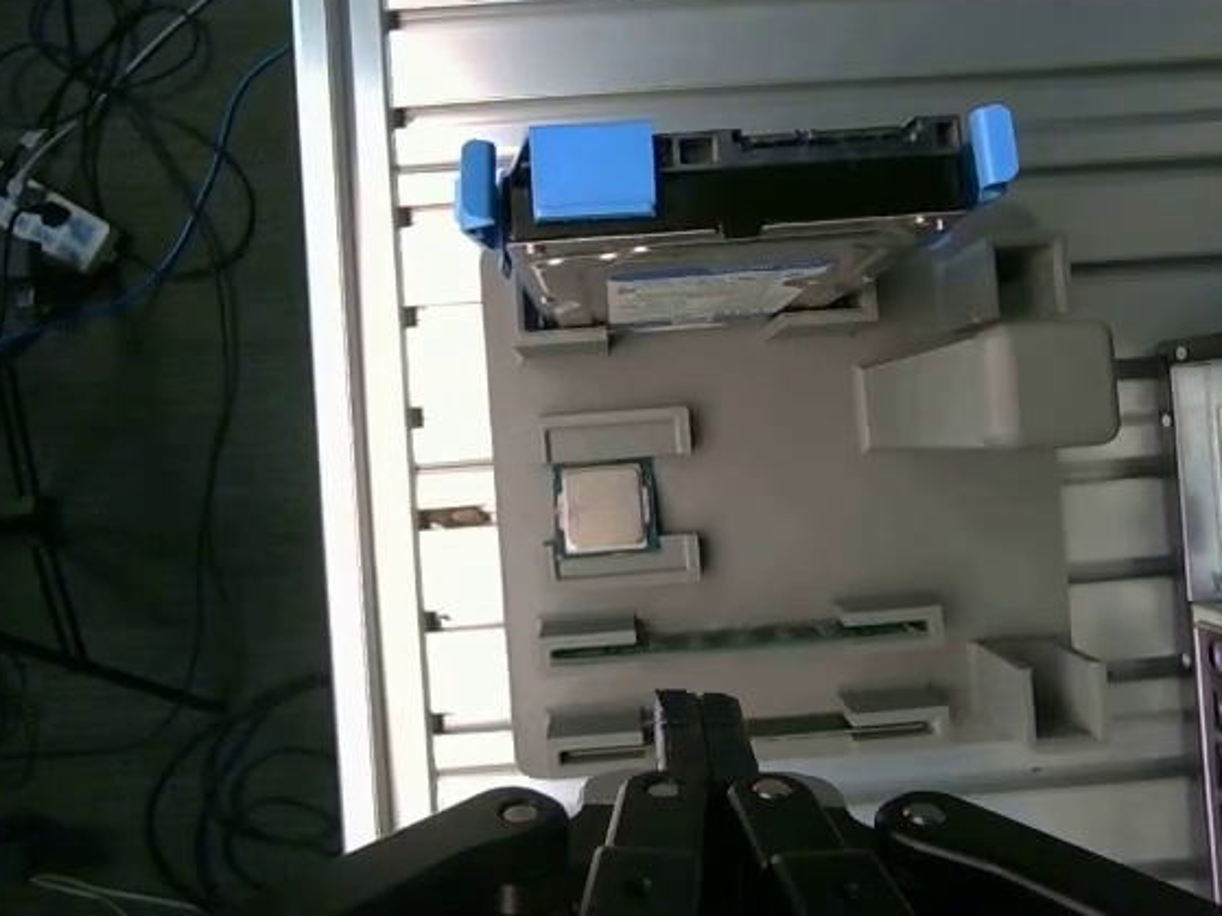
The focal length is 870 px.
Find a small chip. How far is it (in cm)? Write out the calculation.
Location: (602, 501)
Endpoints: (557, 512), (651, 505)
Size in pixels = sqrt((651 - 557)**2 + (512 - 505)**2) = 94 px
Physical size ~ 3.5 cm
Distance = focal length * physical size / size in pixels = 870 * 3.5 / 94 = 32.4 cm
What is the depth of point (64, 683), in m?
1.14
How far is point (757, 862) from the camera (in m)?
0.09
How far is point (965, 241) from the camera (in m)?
0.34
